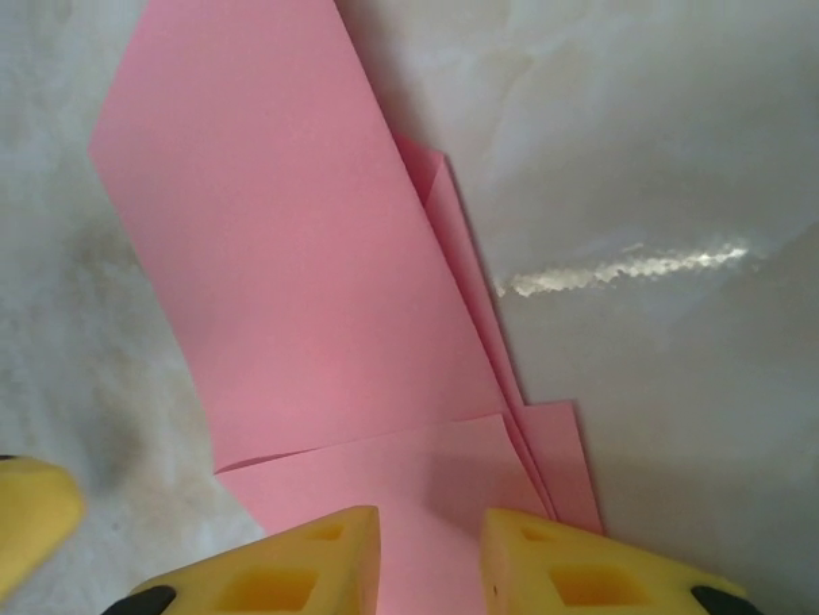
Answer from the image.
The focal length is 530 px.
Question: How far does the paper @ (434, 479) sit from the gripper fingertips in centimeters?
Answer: 0.9 cm

